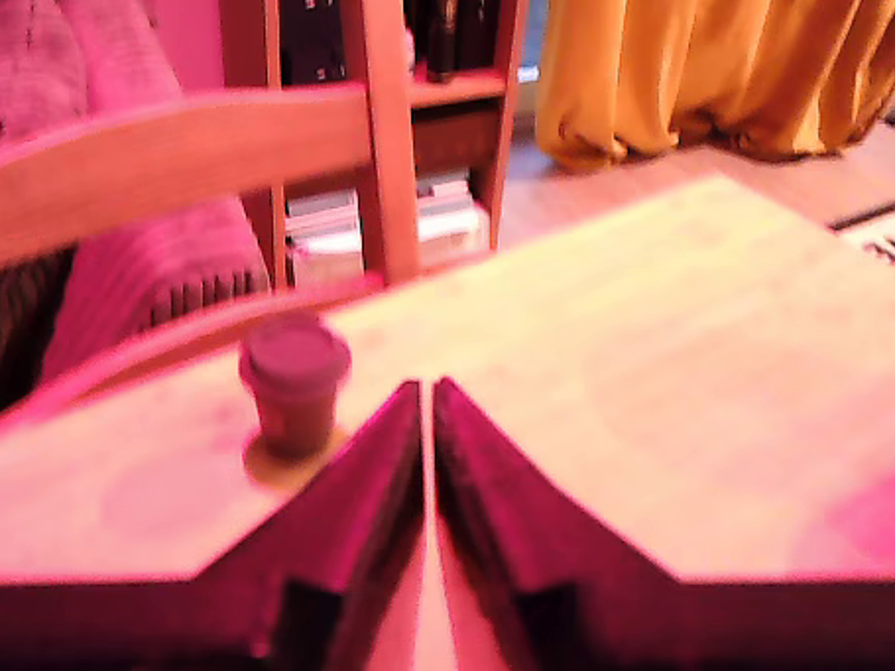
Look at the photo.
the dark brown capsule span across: 3.1 cm
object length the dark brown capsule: 4.6 cm
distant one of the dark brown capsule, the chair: the chair
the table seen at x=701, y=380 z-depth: 34.1 cm
